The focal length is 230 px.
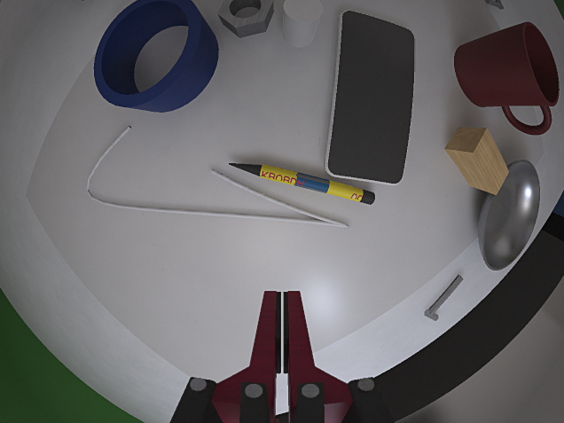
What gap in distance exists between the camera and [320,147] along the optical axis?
178mm

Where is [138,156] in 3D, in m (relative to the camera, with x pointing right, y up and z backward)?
(-0.132, 0.051, -0.176)

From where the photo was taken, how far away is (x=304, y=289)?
0.22 metres

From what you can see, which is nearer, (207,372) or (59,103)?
(59,103)

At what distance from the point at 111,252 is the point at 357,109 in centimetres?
29.0

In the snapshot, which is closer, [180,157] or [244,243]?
[180,157]

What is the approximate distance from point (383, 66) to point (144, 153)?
0.728ft

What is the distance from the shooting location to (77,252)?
0.21 m

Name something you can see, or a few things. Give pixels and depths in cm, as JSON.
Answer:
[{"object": "hex key", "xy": [442, 298], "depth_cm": 22.6}, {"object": "phone", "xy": [371, 99], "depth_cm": 15.7}, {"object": "marker", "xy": [308, 182], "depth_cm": 17.5}, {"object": "mug", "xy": [492, 85], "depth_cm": 11.5}, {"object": "block", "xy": [478, 159], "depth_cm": 13.8}, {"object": "nut", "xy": [246, 24], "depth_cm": 12.8}]

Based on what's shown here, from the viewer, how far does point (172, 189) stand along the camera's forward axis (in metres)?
0.19

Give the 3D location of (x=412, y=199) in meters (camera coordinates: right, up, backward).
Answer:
(0.125, 0.012, -0.191)

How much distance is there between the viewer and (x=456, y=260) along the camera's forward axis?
0.21 metres

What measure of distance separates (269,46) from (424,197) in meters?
0.20

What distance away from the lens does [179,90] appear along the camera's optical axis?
132 millimetres

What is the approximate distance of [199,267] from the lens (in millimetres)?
211

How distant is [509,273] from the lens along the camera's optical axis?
141.4 centimetres

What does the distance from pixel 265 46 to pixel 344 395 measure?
0.703ft
